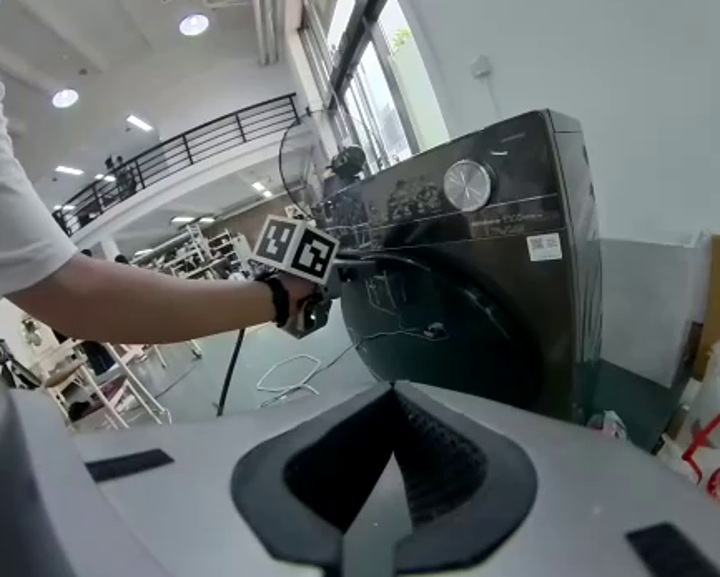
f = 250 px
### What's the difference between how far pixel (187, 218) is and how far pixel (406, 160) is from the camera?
Approximately 6.06 m.

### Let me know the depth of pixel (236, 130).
Approximately 4.60 m.

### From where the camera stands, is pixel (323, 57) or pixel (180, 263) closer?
Pixel (323, 57).

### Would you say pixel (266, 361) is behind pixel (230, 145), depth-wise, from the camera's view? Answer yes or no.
No.

